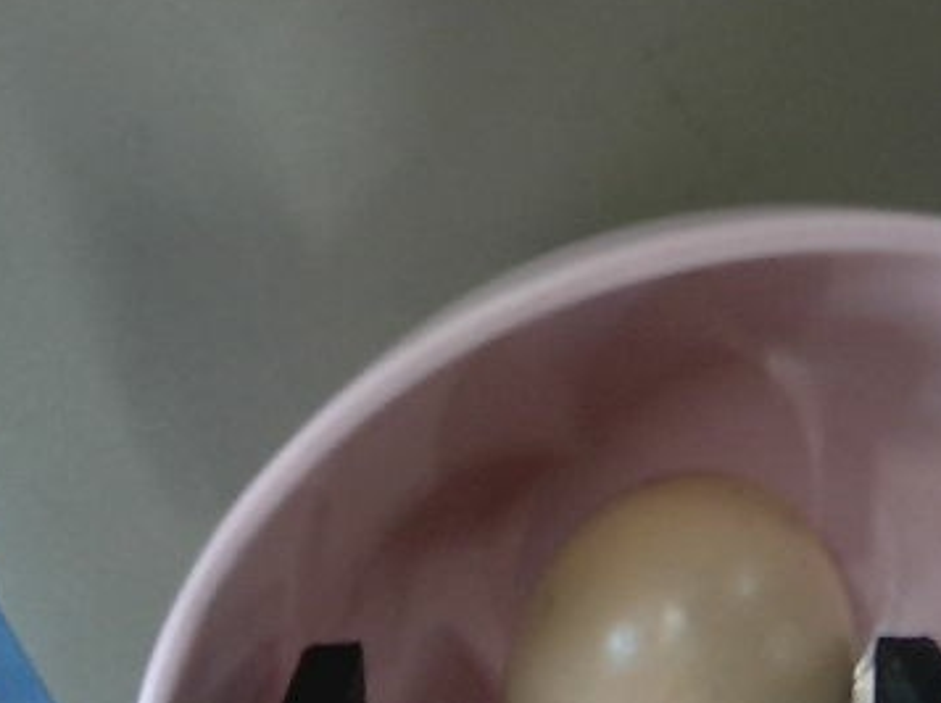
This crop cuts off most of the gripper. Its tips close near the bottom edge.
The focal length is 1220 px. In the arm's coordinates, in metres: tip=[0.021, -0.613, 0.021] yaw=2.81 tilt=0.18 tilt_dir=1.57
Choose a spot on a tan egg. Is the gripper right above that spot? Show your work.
Tan egg: at (684, 651)
Where the gripper would land: (612, 699)
Gap right in the image ≈ 0.007 m
Gap up in the image ≈ 0.017 m
Image right, in the arm's axes = (cos(yaw), sin(yaw)) = (cos(2.81), sin(2.81)) = (-0.946, 0.326)
Image up, in the arm's axes = (-sin(yaw), cos(yaw)) = (-0.326, -0.946)
Move = gap right × image right + gap up × image up = 0.007 × (-0.946, 0.326) + 0.017 × (-0.326, -0.946) = (-0.012, -0.014) m
Goal = tip + move = (0.021, -0.613) + (-0.012, -0.014) = (0.009, -0.627) m
Distance to move = √((-0.012)² + (-0.014)²) = 0.018 m
Lined up (within 0.02 m)? 0.018 < 0.02, so yes
